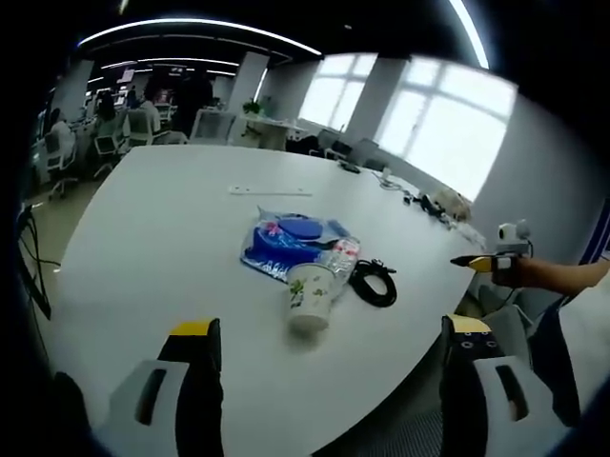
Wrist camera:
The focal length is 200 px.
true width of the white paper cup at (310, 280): 5 centimetres
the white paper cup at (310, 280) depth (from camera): 27 centimetres
